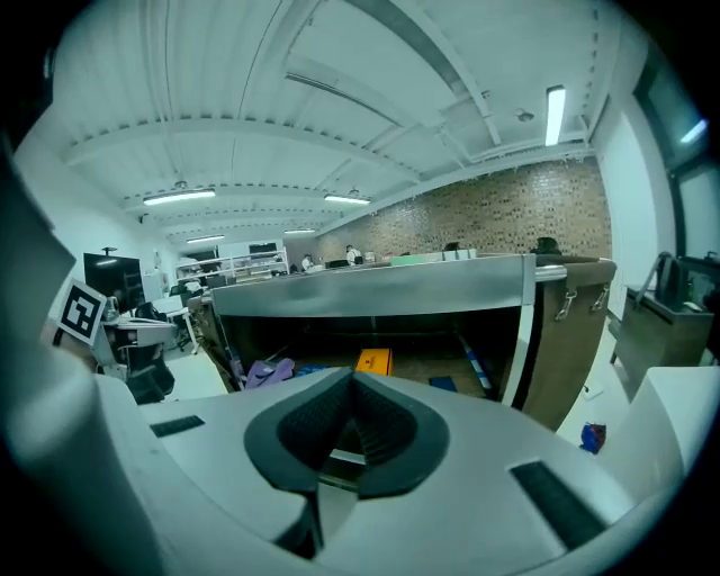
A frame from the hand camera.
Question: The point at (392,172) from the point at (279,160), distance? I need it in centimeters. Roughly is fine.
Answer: 221 centimeters

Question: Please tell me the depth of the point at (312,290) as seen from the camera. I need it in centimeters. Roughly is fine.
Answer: 30 centimeters

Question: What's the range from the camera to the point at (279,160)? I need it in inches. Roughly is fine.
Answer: 86 inches

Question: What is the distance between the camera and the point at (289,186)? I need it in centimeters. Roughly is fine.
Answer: 314 centimeters

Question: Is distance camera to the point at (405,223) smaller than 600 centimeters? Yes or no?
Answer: yes

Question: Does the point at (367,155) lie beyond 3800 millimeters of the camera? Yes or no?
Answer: no

